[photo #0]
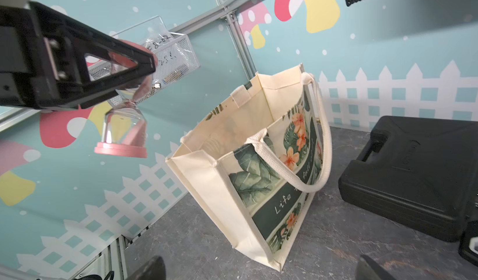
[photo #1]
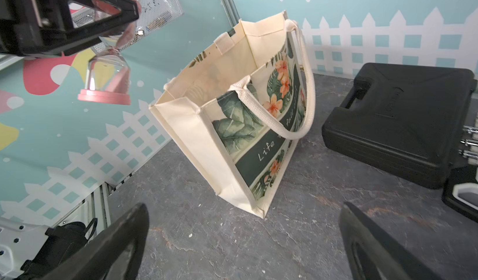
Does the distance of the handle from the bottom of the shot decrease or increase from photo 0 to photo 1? increase
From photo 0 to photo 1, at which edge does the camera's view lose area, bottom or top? top
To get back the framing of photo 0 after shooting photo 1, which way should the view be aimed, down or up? up
